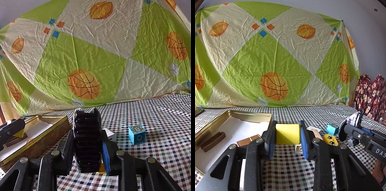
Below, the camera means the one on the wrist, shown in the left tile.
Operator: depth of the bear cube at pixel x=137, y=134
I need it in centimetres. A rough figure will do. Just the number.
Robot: 21
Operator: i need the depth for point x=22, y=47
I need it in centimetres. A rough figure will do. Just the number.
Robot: 51
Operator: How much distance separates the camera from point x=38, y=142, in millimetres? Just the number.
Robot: 227
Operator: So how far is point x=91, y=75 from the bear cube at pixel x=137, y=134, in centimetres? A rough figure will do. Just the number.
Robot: 36
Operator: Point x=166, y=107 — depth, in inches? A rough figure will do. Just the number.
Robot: 14
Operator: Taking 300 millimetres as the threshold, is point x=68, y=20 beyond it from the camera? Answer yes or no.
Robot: yes
